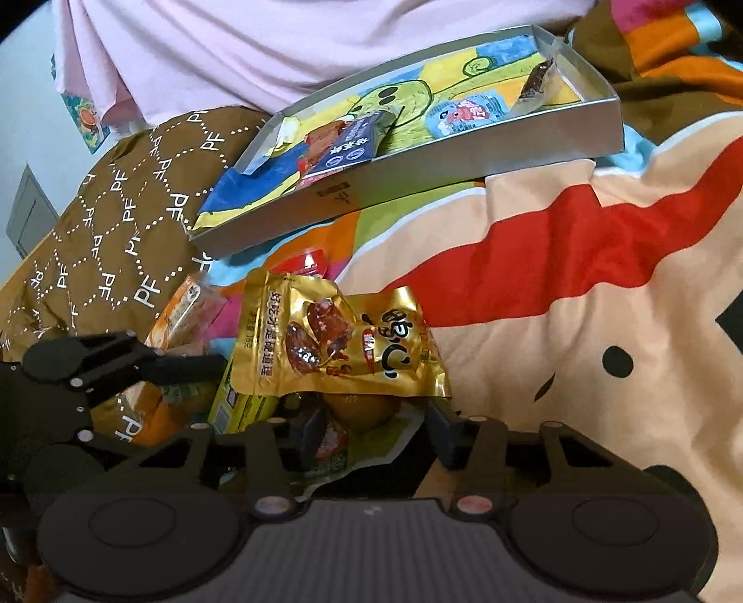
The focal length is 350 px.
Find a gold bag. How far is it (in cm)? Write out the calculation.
Position in the image: (303, 337)
Edges: (239, 330), (435, 344)
Apparent size = √((435 − 239)² + (344 − 330)²) = 196 px
Physical size ≈ 7.9 cm
Distance = focal length × physical size ÷ apparent size = 350 × 7.9 ÷ 196 = 14.1 cm
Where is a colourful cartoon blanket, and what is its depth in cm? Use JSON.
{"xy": [579, 294], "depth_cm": 12.9}
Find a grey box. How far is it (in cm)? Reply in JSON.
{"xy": [586, 128], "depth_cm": 13.4}
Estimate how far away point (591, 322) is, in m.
0.12
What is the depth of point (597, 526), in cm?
4.2
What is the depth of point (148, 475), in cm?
5.7
